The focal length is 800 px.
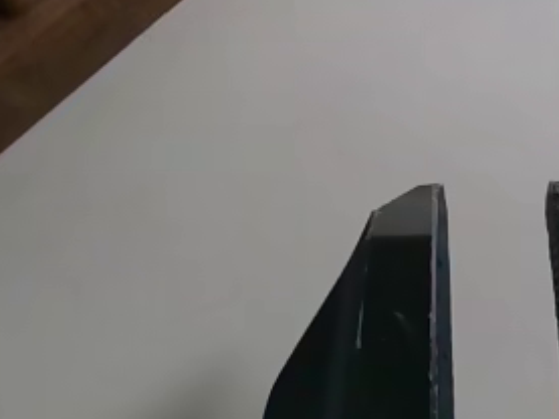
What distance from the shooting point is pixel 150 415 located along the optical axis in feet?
0.476

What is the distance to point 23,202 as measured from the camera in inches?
7.13

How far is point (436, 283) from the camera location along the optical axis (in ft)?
0.244

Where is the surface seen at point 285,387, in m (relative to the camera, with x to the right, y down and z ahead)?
(0.001, 0.015, 0.071)

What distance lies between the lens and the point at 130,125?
19.4cm

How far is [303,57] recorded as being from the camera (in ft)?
0.677

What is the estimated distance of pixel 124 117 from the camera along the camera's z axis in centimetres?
19.6

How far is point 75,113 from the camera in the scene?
19.7 centimetres

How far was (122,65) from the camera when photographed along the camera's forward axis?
0.681ft

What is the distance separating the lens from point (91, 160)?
188mm
